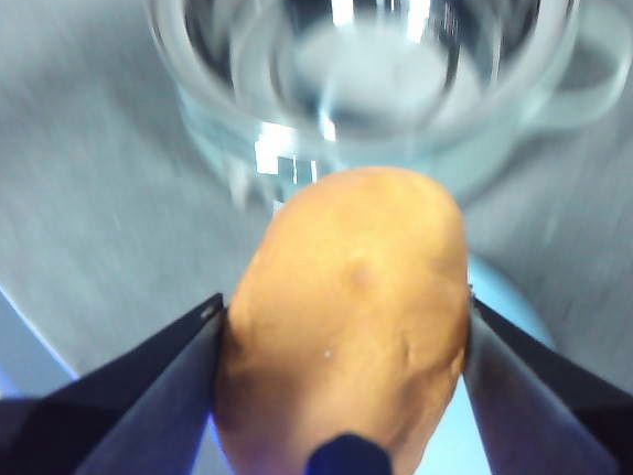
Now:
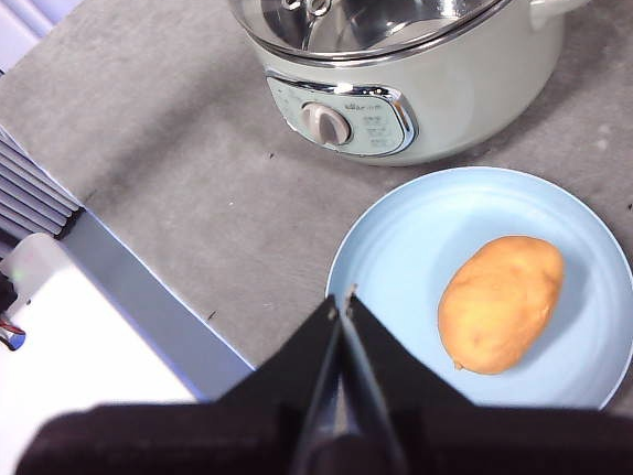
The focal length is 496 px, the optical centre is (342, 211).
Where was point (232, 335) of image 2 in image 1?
hidden
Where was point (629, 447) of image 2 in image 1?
on the gripper
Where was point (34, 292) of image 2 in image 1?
out of view
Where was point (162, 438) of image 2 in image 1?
on the gripper
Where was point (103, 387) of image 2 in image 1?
out of view
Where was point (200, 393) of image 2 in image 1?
hidden
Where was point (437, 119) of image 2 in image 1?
hidden
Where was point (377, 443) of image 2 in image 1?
on the gripper
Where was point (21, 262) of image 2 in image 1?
out of view
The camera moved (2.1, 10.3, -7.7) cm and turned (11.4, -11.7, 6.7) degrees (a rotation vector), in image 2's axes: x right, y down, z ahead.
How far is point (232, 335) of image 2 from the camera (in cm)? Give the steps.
Match in image 1: hidden, so can't triangulate
Estimated depth ≈ 39.7 cm
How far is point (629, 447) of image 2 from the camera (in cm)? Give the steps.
Match in image 1: it moves with the camera, so can't triangulate
Estimated depth ≈ 5.4 cm
